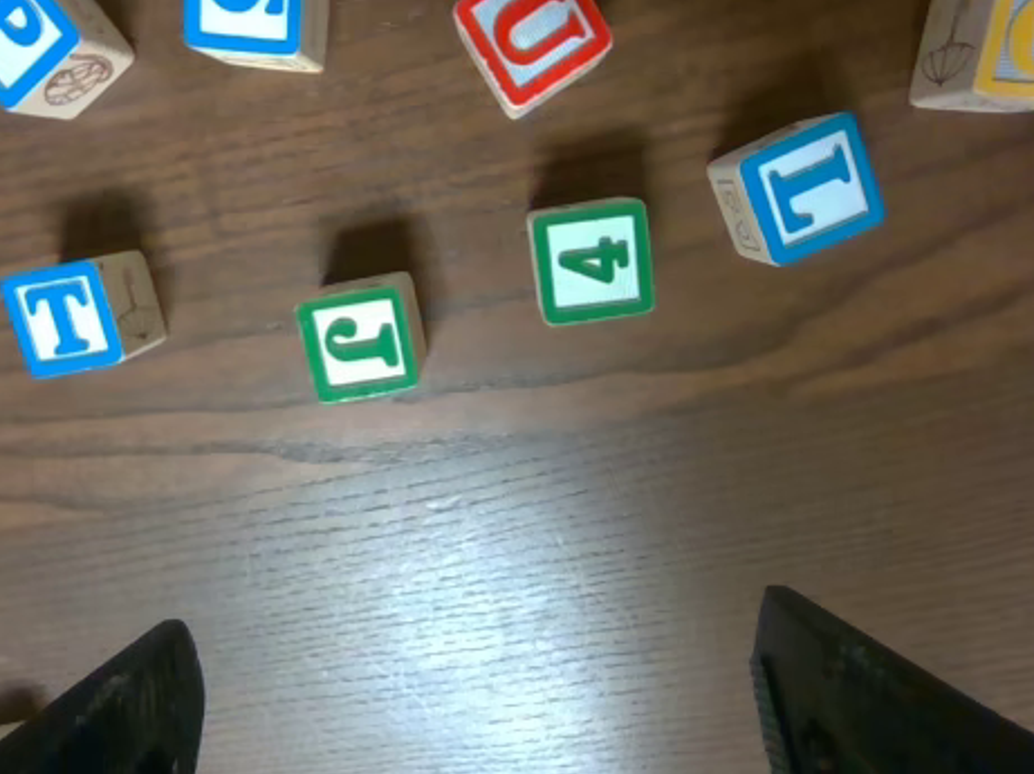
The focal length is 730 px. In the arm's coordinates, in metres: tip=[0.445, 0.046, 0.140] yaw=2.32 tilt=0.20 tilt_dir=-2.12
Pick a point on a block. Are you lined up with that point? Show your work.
Block: at (792, 185)
Where the gripper would land: (482, 401)
Gap right in the image ≈ 0.080 m
Gap up in the image ≈ 0.067 m
Image right, in the arm's axes = (cos(yaw), sin(yaw)) = (cos(2.32), sin(2.32)) = (-0.681, 0.732)
Image up, in the arm's axes = (-sin(yaw), cos(yaw)) = (-0.732, -0.681)
Move = gap right * image right + gap up * image up = 0.080 * (-0.681, 0.732) + 0.067 * (-0.732, -0.681) = (-0.104, 0.013) m
New position = tip + move = (0.445, 0.046) + (-0.104, 0.013) = (0.341, 0.059) m
Length of the move = sqrt((-0.104)^2 + 0.013^2) = 0.105 m
Lined up (within 0.02 m)? 0.105 >= 0.02, so no
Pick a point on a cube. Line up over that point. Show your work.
Cube: at (86, 312)
Where the gripper would land: (482, 401)
Gap right in the image ≈ -0.111 m
Gap up in the image ≈ 0.032 m
Image right, in the arm's axes = (cos(yaw), sin(yaw)) = (cos(2.32), sin(2.32)) = (-0.681, 0.732)
Image up, in the arm's axes = (-sin(yaw), cos(yaw)) = (-0.732, -0.681)
Move = gap right * image right + gap up * image up = -0.111 * (-0.681, 0.732) + 0.032 * (-0.732, -0.681) = (0.052, -0.103) m
New position = tip + move = (0.445, 0.046) + (0.052, -0.103) = (0.497, -0.057) m
Length of the move = sqrt(0.052^2 + (-0.103)^2) = 0.115 m
Lined up before the move (within 0.02 m)? 0.115 >= 0.02, so no
